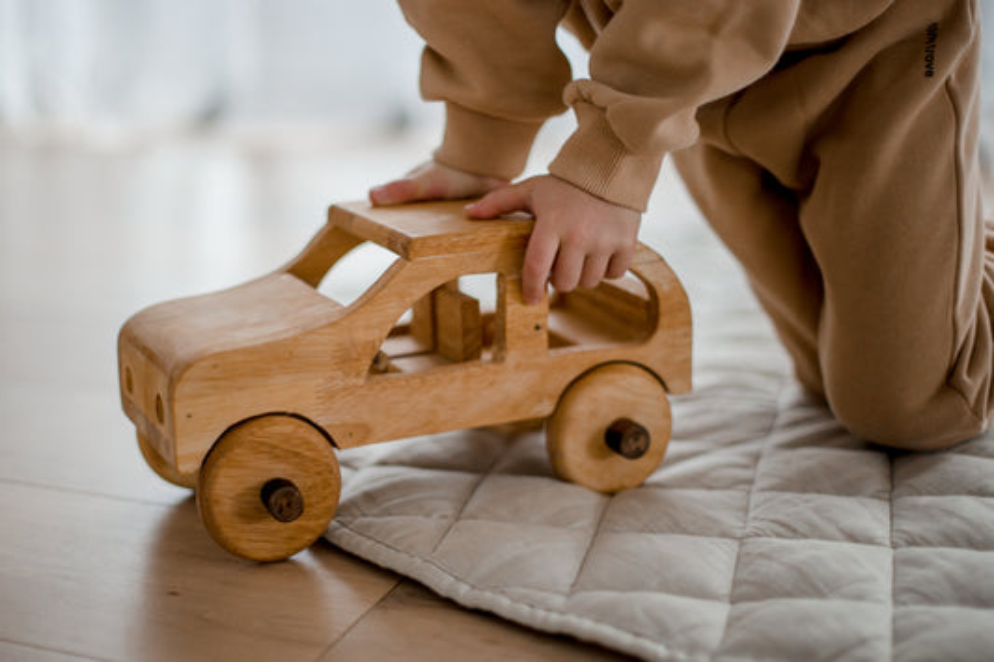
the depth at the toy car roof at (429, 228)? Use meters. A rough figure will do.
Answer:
0.90 m.
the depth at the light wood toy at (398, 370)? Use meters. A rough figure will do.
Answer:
0.94 m.
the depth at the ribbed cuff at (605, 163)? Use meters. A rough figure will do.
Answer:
0.90 m.
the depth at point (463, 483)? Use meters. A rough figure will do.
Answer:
0.95 m.
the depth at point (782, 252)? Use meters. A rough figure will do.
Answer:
1.02 m.
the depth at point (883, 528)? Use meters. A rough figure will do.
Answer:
0.88 m.
